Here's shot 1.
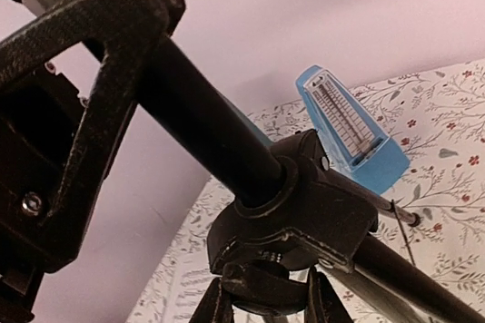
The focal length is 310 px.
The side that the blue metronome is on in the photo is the right.
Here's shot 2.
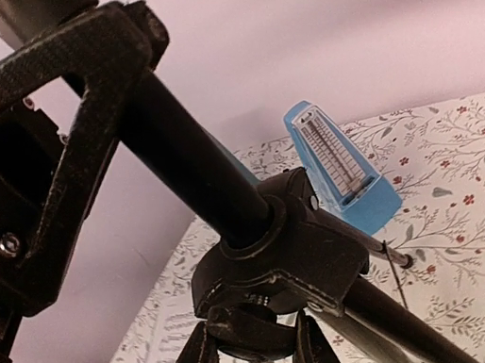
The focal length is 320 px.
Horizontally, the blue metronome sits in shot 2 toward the right.
